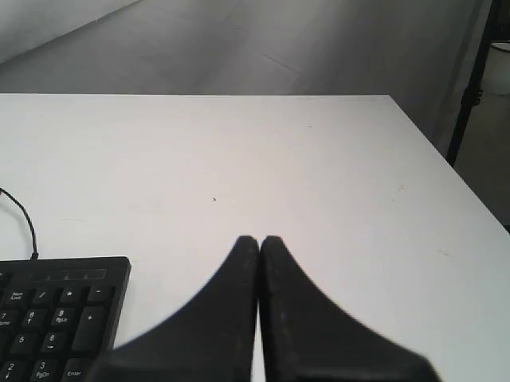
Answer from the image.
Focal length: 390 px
**Question:** I need the approach-axis distance from the fingertips to the keyboard at pixel (60, 306). Report lengths in meters.
**Answer:** 0.14

**Question:** What planar nudge makes the fingers point straight at the keyboard at pixel (60, 306)? Report lengths in meters. Positive means right and down.
**Answer:** -0.14, +0.12

